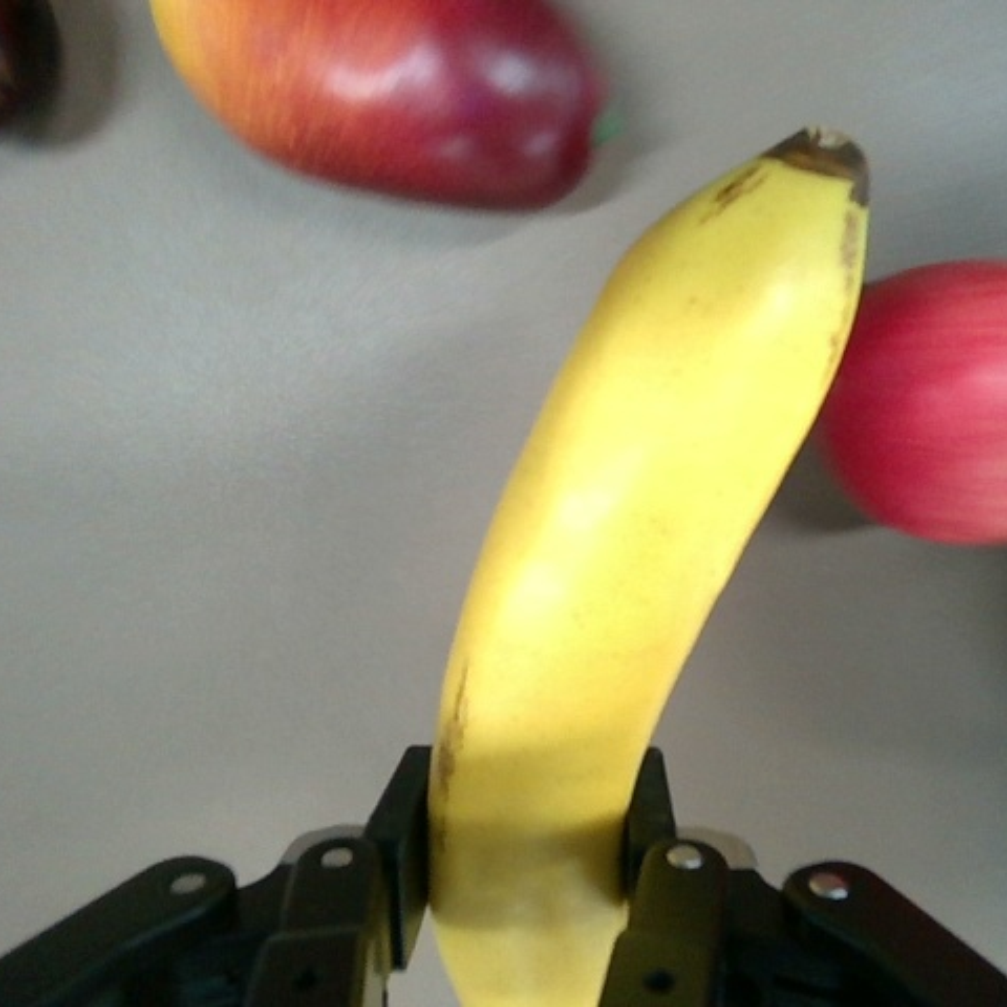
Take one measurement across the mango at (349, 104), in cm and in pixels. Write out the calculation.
True span ≈ 10.2 cm
Edge pixels: (206, 104), (601, 104)
Span in the image = 601 - 206 = 395 px
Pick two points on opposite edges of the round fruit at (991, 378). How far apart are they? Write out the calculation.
True span ≈ 7.0 cm
Edge pixels: (991, 263), (991, 544)
Span in the image = 544 - 263 = 281 px
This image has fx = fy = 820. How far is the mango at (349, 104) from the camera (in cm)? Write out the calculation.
Distance from the camera = focal length * true span / span in the image = 820 * 10.2 / 395 = 21.2 cm
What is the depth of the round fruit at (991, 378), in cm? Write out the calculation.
Distance from the camera = focal length * true span / span in the image = 820 * 7.0 / 281 = 20.4 cm
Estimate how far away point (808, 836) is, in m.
0.307
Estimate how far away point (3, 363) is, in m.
0.273
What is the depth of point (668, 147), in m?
0.242
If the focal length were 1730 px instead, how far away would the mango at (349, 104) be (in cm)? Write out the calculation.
Distance from the camera = focal length * true span / span in the image = 1730 * 10.2 / 395 = 44.7 cm
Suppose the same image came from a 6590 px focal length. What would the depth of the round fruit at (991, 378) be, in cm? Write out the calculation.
Distance from the camera = focal length * true span / span in the image = 6590 * 7.0 / 281 = 164.2 cm
